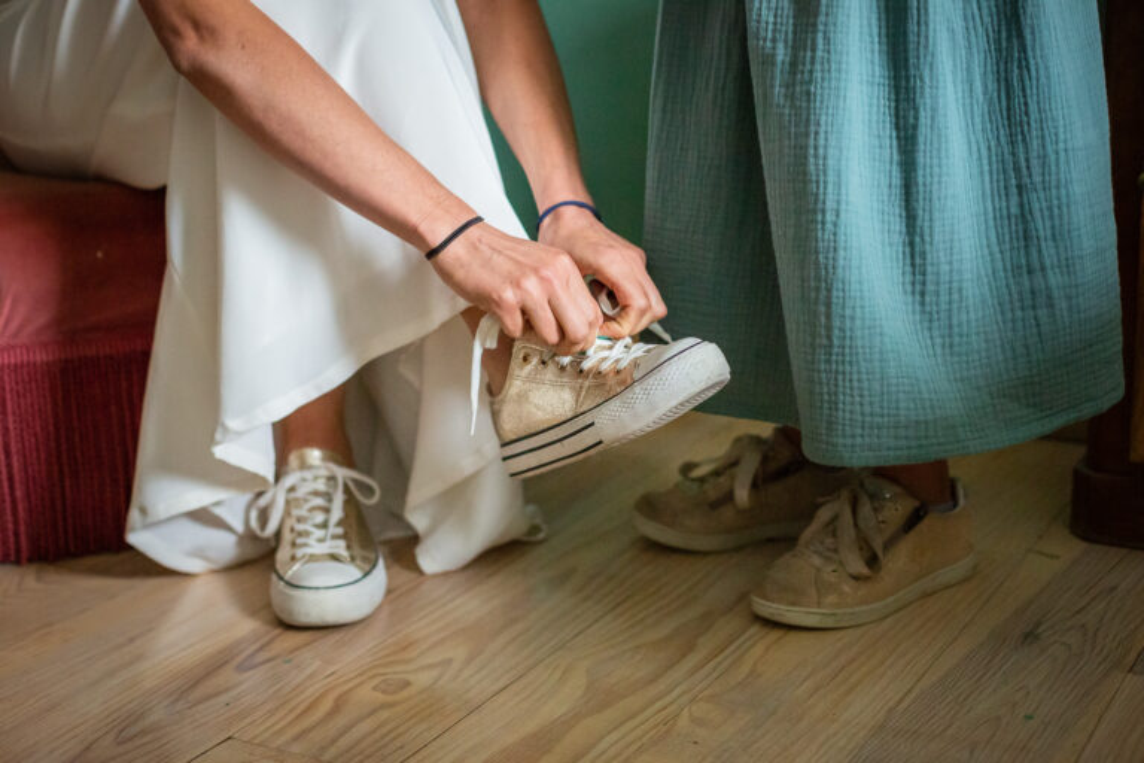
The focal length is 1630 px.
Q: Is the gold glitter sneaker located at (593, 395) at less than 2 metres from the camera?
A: yes
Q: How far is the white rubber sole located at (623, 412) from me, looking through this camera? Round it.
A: around 1.5 metres
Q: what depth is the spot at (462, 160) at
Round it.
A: around 1.6 metres
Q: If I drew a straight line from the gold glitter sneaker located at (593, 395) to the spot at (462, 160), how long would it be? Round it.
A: around 0.3 metres
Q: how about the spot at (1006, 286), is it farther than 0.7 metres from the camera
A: yes
